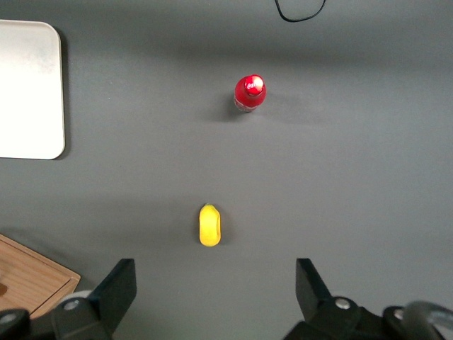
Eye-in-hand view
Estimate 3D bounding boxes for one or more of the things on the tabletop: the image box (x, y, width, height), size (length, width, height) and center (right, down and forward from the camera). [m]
red bottle: [234, 74, 32, 38]; [0.045, 0.044, 0.177]; [0.034, -0.123, 0.471] m
yellow plastic object: [200, 204, 21, 42]; [0.078, 0.040, 0.047]; [-0.033, 0.113, 0.569] m

